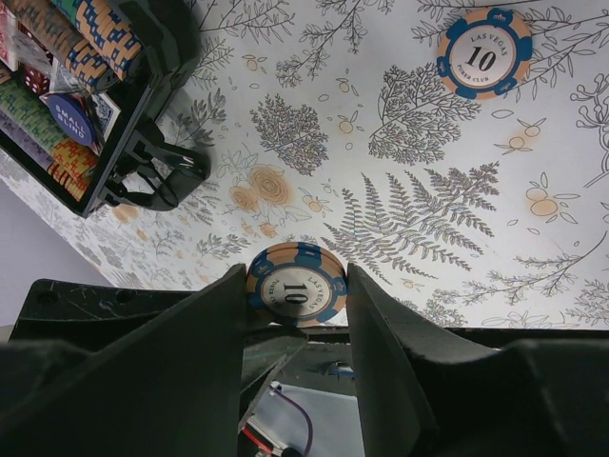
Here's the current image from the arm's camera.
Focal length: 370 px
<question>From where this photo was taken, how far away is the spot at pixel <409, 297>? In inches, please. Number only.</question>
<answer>12</answer>
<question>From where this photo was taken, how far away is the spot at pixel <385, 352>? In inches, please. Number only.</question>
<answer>3</answer>
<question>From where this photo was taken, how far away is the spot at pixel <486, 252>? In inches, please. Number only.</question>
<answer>10</answer>
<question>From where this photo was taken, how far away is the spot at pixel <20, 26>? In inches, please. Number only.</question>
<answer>12</answer>
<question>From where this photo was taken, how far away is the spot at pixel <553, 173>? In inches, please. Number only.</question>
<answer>7</answer>
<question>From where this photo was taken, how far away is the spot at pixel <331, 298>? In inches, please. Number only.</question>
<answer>6</answer>
